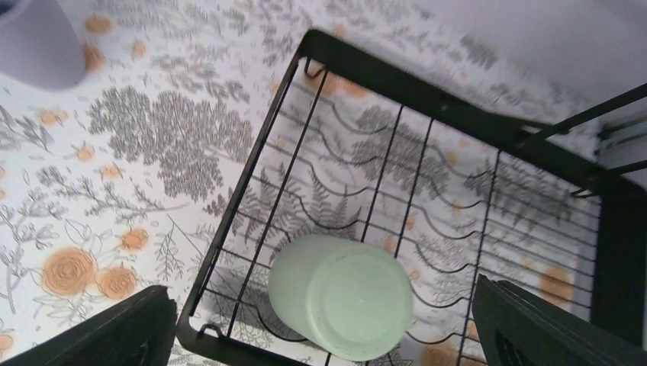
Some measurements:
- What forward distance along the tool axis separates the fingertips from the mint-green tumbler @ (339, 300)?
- 56 mm
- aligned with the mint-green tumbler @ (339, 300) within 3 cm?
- No
